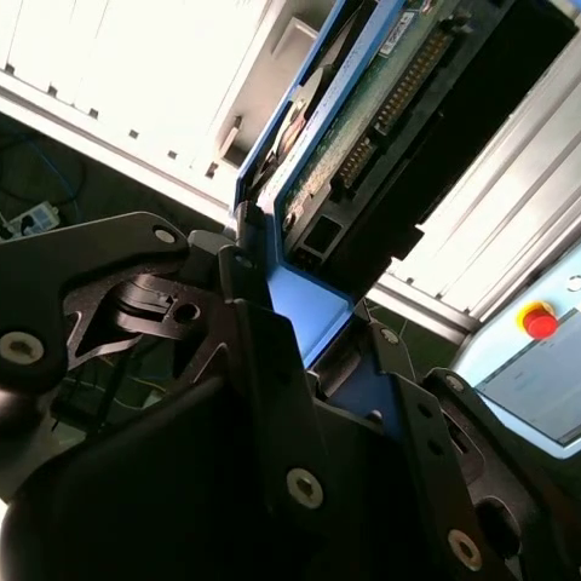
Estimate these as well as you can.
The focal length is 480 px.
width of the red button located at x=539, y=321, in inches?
1.2 inches
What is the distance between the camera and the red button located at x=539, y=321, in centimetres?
47.0 centimetres
